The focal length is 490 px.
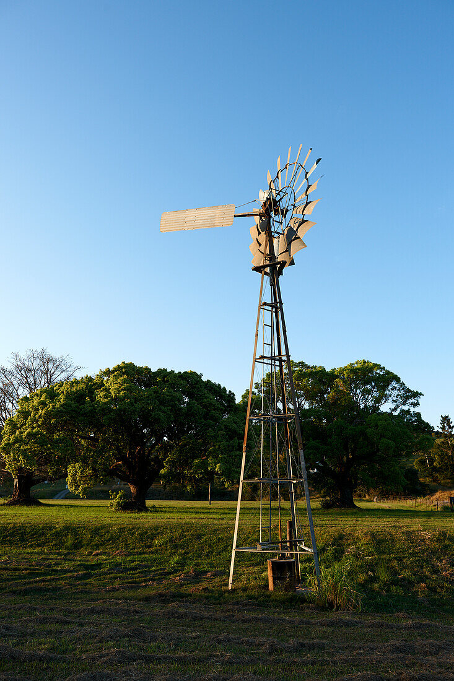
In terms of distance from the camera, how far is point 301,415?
3095 cm

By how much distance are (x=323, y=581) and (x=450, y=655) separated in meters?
4.71

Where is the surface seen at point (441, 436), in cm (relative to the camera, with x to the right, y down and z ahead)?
(3325, 1490, 7594)

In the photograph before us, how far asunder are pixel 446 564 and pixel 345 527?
4229 millimetres

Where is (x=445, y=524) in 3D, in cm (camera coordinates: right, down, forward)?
(898, 754, 2016)

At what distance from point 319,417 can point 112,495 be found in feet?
43.8

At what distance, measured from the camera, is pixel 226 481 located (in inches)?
1011

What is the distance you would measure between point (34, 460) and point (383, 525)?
17.7 metres

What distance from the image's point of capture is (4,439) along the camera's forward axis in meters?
27.6

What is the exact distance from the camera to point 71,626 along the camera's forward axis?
8852 mm

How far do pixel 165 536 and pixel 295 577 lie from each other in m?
6.94

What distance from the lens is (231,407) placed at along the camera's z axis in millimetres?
31797

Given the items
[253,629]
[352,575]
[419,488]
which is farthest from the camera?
[419,488]

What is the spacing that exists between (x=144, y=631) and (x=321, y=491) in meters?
25.6

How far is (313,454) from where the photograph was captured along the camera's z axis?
28656 millimetres

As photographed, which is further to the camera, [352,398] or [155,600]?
[352,398]

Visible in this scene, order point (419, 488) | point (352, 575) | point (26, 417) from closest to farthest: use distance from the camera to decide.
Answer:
point (352, 575), point (26, 417), point (419, 488)

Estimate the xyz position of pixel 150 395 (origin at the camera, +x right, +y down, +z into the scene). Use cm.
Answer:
(-425, 306, 2738)

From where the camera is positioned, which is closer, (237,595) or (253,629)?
(253,629)

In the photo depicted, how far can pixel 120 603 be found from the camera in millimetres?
11359

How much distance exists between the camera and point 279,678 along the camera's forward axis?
6.48 meters

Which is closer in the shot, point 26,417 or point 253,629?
point 253,629

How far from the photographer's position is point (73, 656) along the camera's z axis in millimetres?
7047
